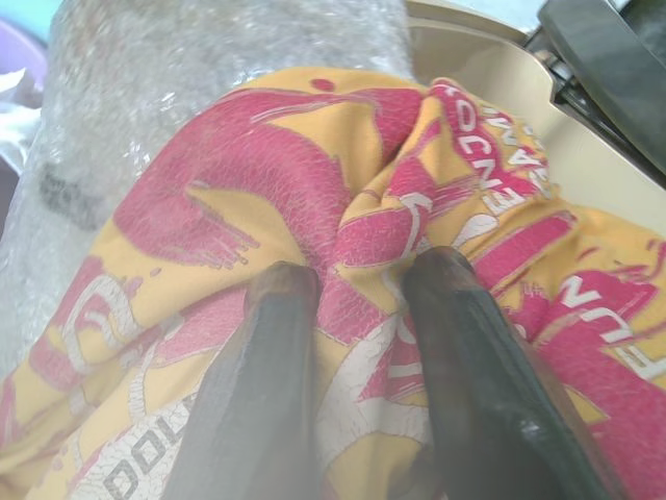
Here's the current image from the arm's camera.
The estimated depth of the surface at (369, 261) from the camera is 3in.
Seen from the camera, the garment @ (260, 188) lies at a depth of 4in.
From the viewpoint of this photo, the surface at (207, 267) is 4in away.
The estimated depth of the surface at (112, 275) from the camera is 4in.
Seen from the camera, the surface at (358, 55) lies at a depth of 6in.
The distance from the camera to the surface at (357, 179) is 4in.
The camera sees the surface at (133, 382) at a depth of 4in.
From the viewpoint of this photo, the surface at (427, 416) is 3in away.
